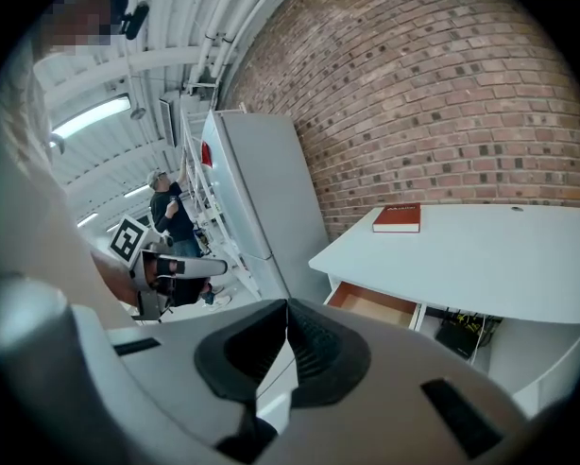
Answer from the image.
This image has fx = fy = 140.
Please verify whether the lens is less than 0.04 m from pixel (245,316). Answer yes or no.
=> No.
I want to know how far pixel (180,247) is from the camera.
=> 1.337 m.
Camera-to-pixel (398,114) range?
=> 0.465 m.
